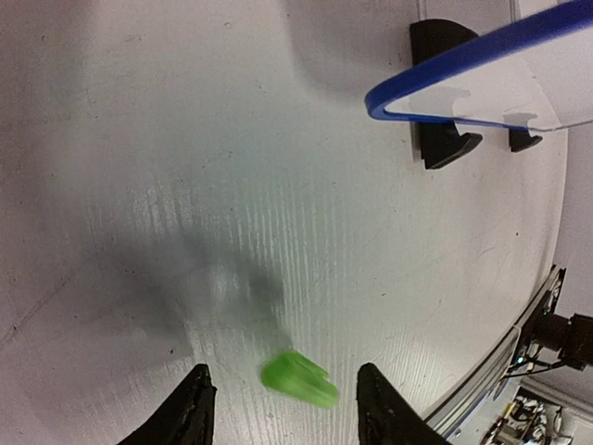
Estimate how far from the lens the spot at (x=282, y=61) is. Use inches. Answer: 4.0 in
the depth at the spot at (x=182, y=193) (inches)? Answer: 3.7 in
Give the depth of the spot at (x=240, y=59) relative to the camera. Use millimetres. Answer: 94 mm
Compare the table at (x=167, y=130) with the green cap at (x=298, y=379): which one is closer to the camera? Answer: The table
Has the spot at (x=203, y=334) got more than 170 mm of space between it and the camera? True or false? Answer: False
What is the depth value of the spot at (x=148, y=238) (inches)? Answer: 3.6 in
